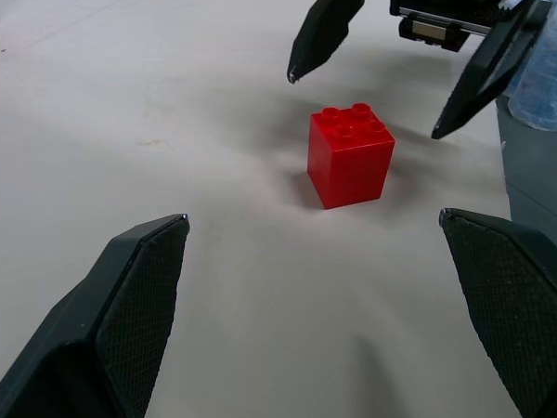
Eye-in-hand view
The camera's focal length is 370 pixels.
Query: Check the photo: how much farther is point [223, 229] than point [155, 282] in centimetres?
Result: About 10.6 centimetres.
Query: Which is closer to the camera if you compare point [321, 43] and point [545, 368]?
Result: Point [545, 368].
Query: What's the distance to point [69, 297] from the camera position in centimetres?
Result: About 6.4 centimetres.
